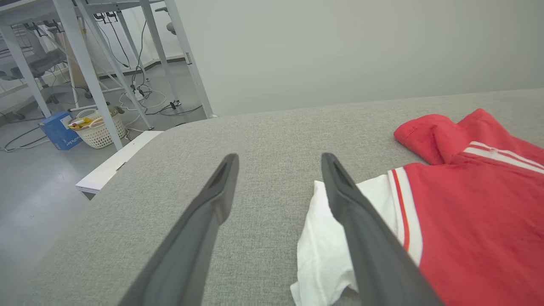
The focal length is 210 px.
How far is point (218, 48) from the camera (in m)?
0.599
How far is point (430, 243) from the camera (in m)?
0.153
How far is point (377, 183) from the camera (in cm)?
21.9
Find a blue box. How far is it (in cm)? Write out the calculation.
Location: (57, 131)
Edge pixels: (52, 115), (69, 149)
Size in pixels = sqrt((69 - 52)**2 + (149 - 115)**2) = 38 px
Physical size ~ 21.9 cm
Distance = focal length * physical size / size in pixels = 210 * 21.9 / 38 = 121.0 cm
